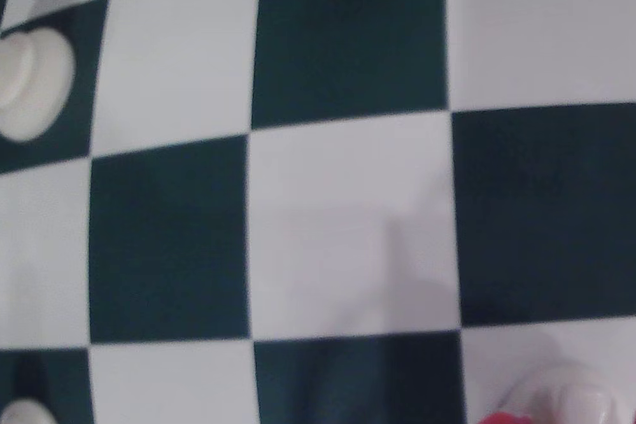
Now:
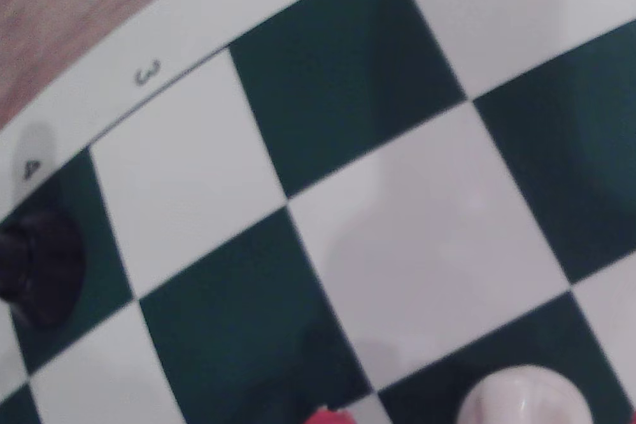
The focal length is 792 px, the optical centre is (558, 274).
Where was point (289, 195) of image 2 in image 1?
out of view
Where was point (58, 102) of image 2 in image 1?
out of view
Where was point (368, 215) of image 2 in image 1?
out of view
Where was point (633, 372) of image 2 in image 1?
out of view
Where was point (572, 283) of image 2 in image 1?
out of view
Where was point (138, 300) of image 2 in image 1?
out of view
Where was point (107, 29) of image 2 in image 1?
out of view
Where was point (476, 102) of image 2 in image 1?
out of view
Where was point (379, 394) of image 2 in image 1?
out of view
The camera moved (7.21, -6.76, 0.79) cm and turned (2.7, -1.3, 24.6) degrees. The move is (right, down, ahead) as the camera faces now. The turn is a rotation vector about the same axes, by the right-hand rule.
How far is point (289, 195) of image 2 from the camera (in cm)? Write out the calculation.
Match in image 1: out of view, so can't triangulate
Depth by eye ≈ 13.2 cm
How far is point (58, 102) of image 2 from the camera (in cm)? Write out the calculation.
Match in image 1: out of view, so can't triangulate
Depth by eye ≈ 13.7 cm
